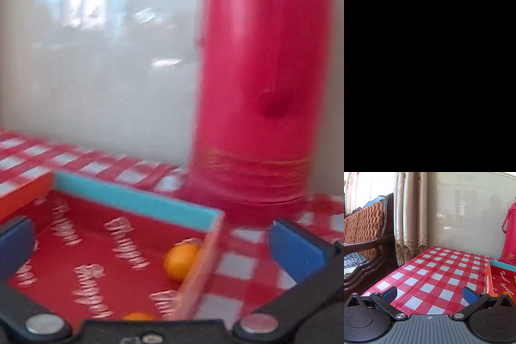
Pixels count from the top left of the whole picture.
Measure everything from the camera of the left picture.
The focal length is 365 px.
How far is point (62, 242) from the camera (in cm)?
32.1
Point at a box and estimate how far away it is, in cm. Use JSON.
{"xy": [114, 252], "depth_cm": 31.1}
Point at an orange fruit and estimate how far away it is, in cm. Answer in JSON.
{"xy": [182, 259], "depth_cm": 27.3}
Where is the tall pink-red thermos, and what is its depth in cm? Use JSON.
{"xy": [265, 57], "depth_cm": 32.0}
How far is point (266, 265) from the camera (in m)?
0.307
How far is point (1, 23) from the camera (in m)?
0.632
